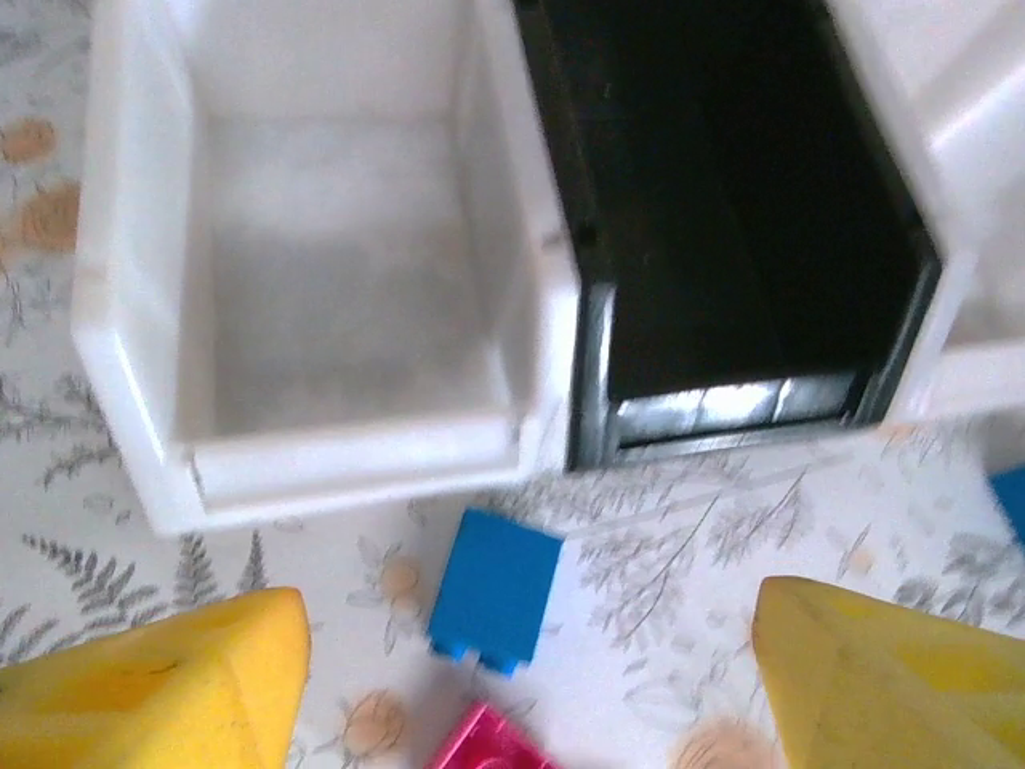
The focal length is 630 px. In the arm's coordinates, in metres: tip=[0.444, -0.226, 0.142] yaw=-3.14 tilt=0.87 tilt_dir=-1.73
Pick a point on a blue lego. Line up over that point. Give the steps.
Blue lego: pixel (497, 588)
Spot straight below the gripper: (463, 632)
Error right in the image ≈ 0.010 m
Error up in the image ≈ 0.013 m
Image right, in the arm's axes = (cos(yaw), sin(yaw)) = (cos(-3.14), sin(-3.14)) = (-1.000, -0.002)
Image up, in the arm's axes = (-sin(yaw), cos(yaw)) = (0.002, -1.000)
Move = error right × image right + error up × image up = 0.010 × (-1.000, -0.002) + 0.013 × (0.002, -1.000) = (-0.010, -0.013) m
New position = tip + move = (0.444, -0.226) + (-0.010, -0.013) = (0.434, -0.239) m
Distance to move = √((-0.010)² + (-0.013)²) = 0.016 m
Lined up already (within 0.02 m)? 0.016 < 0.02, so yes
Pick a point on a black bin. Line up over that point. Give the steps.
Black bin: pixel (737, 225)
Spot straight below the gripper: (463, 632)
Error right in the image ≈ 0.118 m
Error up in the image ≈ 0.168 m
Image right, in the arm's axes = (cos(yaw), sin(yaw)) = (cos(-3.14), sin(-3.14)) = (-1.000, -0.002)
Image up, in the arm's axes = (-sin(yaw), cos(yaw)) = (0.002, -1.000)
Move = error right × image right + error up × image up = 0.118 × (-1.000, -0.002) + 0.168 × (0.002, -1.000) = (-0.118, -0.168) m
New position = tip + move = (0.444, -0.226) + (-0.118, -0.168) = (0.326, -0.394) m
Distance to move = √((-0.118)² + (-0.168)²) = 0.205 m
Lined up already (within 0.02 m)? 0.205 ≥ 0.02, so no
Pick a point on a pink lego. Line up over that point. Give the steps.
Pink lego: pixel (489, 745)
Spot straight below the gripper: (463, 632)
Error right in the image ≈ 0.010 m
Error up in the image ≈ -0.033 m
Image right, in the arm's axes = (cos(yaw), sin(yaw)) = (cos(-3.14), sin(-3.14)) = (-1.000, -0.002)
Image up, in the arm's axes = (-sin(yaw), cos(yaw)) = (0.002, -1.000)
Move = error right × image right + error up × image up = 0.010 × (-1.000, -0.002) + (-0.033) × (0.002, -1.000) = (-0.010, 0.033) m
New position = tip + move = (0.444, -0.226) + (-0.010, 0.033) = (0.434, -0.193) m
Distance to move = √((-0.010)² + 0.033²) = 0.034 m
Lined up already (within 0.02 m)? 0.034 ≥ 0.02, so no
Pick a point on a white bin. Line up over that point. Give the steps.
White bin: pixel (321, 273)
Spot straight below the gripper: (463, 632)
Error right in the image ≈ -0.058 m
Error up in the image ≈ 0.128 m
Image right, in the arm's axes = (cos(yaw), sin(yaw)) = (cos(-3.14), sin(-3.14)) = (-1.000, -0.002)
Image up, in the arm's axes = (-sin(yaw), cos(yaw)) = (0.002, -1.000)
Move = error right × image right + error up × image up = -0.058 × (-1.000, -0.002) + 0.128 × (0.002, -1.000) = (0.058, -0.128) m
New position = tip + move = (0.444, -0.226) + (0.058, -0.128) = (0.502, -0.354) m
Distance to move = √(0.058² + (-0.128)²) = 0.141 m
Lined up already (within 0.02 m)? 0.141 ≥ 0.02, so no
